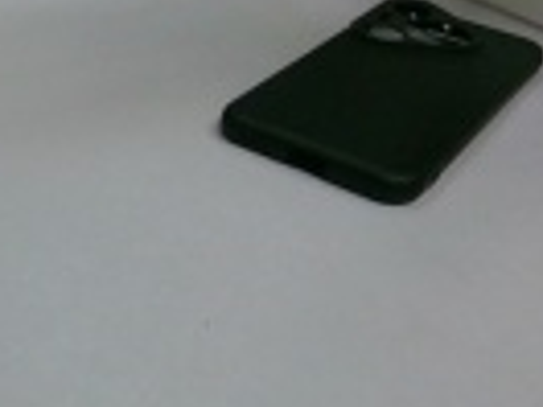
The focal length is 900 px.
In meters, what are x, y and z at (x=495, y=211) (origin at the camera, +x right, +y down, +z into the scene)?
(0.073, 0.004, 0.330)

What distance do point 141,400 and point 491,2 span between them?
0.339 m

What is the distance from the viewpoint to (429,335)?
0.267 meters

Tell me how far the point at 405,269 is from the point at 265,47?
161 millimetres

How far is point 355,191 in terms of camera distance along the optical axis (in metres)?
0.323

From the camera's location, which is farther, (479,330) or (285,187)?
(285,187)

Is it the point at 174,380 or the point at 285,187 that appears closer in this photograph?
the point at 174,380

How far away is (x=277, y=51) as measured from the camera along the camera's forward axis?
0.417 metres

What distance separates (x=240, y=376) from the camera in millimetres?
236

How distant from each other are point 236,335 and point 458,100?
0.168m

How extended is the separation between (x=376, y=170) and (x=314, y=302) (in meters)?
0.069

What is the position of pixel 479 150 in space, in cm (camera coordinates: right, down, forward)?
(7.4, -1.9, 36.7)

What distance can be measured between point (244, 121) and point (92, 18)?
12.3 cm

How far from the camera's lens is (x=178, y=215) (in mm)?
293

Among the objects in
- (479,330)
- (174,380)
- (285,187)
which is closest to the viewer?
(174,380)

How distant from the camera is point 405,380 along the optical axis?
0.814 feet

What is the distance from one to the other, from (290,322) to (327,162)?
8.3 centimetres

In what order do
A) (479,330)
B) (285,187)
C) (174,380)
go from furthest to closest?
(285,187)
(479,330)
(174,380)

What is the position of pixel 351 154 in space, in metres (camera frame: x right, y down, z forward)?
(0.025, -0.016, 0.327)

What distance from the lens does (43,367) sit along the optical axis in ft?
0.728

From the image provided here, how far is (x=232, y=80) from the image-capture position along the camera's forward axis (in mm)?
383

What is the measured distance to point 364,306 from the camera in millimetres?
272
